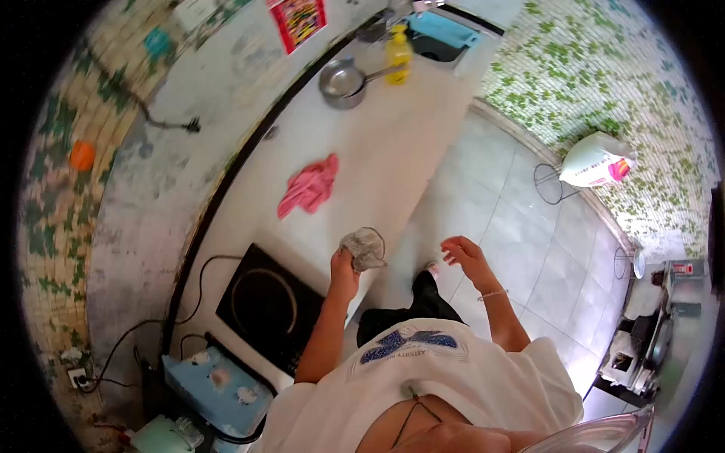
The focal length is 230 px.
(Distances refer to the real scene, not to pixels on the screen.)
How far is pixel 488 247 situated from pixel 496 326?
121.8cm

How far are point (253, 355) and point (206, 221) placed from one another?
0.53 metres

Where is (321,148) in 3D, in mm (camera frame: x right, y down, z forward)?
(-159, -291, 684)

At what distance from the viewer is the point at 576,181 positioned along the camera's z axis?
107.8 centimetres

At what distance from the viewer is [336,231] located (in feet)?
2.26

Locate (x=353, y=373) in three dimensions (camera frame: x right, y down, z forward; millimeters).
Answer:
(-26, 181, 280)

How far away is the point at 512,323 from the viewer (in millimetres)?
382

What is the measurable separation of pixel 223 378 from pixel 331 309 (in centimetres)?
49.4

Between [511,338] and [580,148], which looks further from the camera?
[580,148]

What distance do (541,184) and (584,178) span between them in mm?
451

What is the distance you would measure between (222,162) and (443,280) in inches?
52.23

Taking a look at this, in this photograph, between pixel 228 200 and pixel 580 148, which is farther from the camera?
pixel 580 148

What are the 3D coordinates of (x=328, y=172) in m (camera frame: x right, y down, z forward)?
(-0.133, -0.207, 0.677)

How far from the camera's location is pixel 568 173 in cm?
111.6

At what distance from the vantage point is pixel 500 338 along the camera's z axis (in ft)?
1.27

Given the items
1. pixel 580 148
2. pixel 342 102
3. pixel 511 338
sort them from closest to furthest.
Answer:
pixel 511 338 < pixel 342 102 < pixel 580 148

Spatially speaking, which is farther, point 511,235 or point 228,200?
point 511,235

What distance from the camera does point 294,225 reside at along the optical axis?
2.212ft

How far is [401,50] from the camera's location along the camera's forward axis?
57.7 cm

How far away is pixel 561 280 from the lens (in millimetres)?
1469

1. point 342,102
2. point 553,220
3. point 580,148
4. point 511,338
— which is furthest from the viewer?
point 553,220

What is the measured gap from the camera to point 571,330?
1388mm

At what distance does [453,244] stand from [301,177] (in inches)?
19.05
